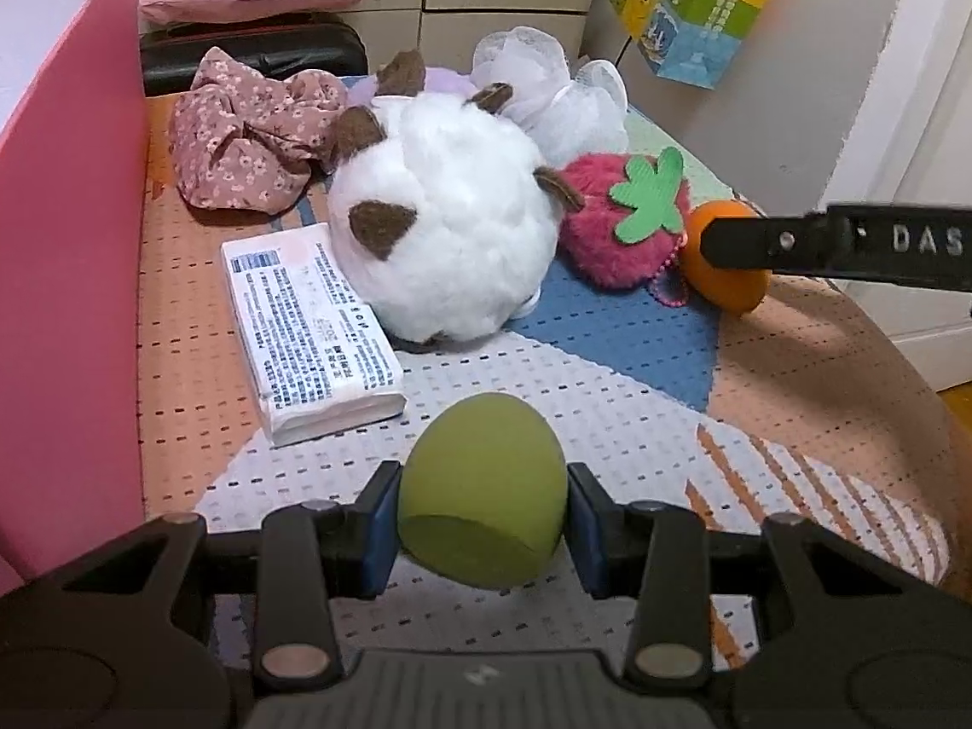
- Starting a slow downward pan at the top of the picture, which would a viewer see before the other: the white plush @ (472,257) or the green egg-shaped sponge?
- the white plush
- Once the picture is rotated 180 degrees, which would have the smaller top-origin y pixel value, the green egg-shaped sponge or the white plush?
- the green egg-shaped sponge
